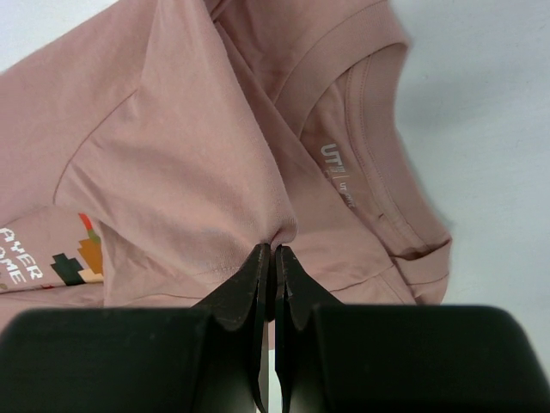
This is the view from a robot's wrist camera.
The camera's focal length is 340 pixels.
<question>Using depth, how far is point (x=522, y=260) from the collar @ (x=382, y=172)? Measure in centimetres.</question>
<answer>approx 11.9 centimeters</answer>
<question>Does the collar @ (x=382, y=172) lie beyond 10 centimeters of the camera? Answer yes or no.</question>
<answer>yes</answer>
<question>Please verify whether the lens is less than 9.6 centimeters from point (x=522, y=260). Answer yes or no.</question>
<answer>no</answer>
